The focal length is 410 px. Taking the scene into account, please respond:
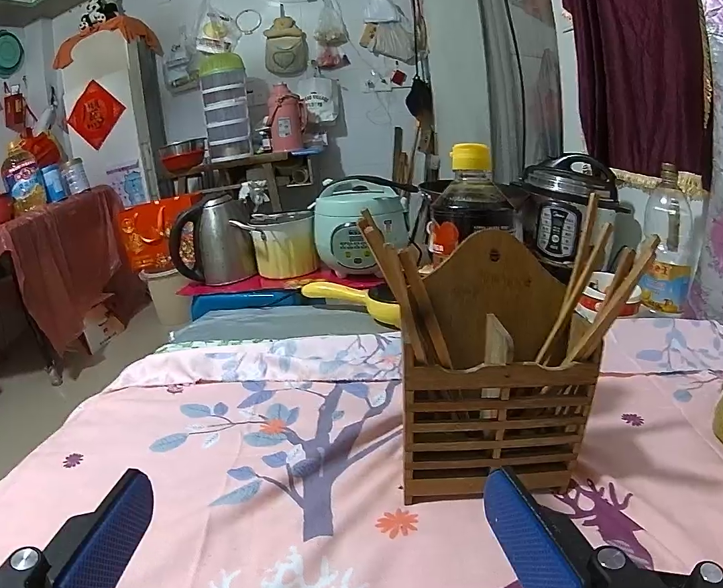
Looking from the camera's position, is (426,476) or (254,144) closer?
(426,476)

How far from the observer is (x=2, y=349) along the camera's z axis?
1683 millimetres

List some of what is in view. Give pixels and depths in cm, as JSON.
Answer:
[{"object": "pink deer-print cloth", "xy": [251, 437], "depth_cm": 37.8}, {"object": "kettle", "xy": [211, 242], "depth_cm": 96.5}, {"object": "wooden slatted utensil holder", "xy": [499, 417], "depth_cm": 27.1}]

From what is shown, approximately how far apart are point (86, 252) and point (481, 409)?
6.249 feet

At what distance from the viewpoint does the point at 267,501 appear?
0.291 m

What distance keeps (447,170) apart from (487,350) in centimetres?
207.9

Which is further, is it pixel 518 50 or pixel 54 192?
pixel 518 50

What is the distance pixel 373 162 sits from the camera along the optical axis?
2.375m

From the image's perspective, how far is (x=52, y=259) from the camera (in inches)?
52.83

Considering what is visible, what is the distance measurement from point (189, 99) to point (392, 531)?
2.601 metres

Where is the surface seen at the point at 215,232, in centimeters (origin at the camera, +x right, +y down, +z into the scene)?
(-35.0, -15.7, 95.7)

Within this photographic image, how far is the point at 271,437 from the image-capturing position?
1.245 ft

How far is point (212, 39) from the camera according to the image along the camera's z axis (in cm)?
203.8

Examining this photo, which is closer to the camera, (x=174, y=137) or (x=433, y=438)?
(x=433, y=438)

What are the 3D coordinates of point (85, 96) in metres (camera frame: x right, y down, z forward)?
(-1.561, -1.250, 1.842)

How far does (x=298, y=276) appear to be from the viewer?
98.8 cm

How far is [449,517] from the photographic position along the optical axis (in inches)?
10.69

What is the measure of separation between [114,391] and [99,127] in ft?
7.172
